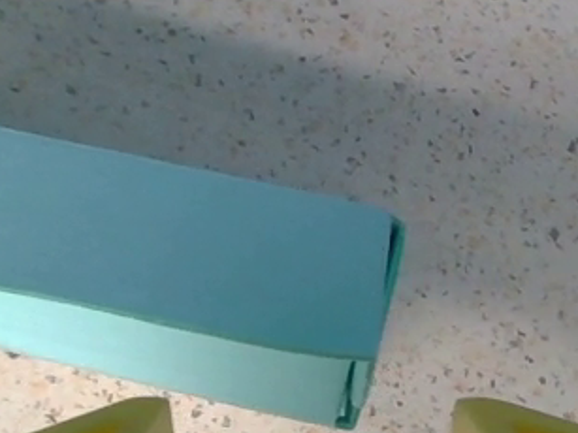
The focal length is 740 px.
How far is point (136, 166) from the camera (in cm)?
14.4
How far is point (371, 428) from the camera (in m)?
0.232
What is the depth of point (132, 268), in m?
0.125
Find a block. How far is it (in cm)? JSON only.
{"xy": [213, 285], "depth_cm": 12.4}
